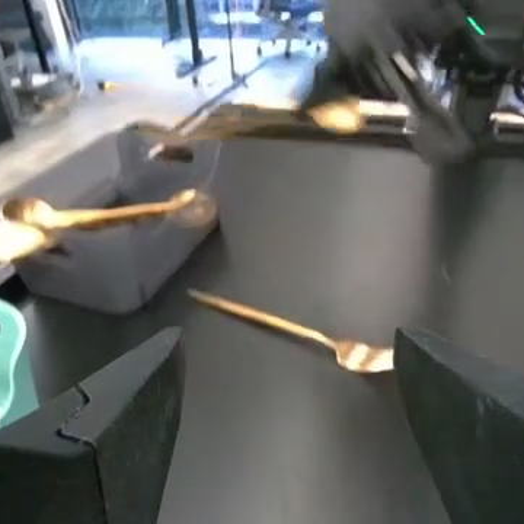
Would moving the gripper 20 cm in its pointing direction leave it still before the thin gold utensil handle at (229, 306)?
Yep.
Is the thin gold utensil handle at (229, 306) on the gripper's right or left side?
Left.
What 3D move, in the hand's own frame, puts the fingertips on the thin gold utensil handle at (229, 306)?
Left: 2.6 cm; down: 10.5 cm; forward: 25.1 cm.
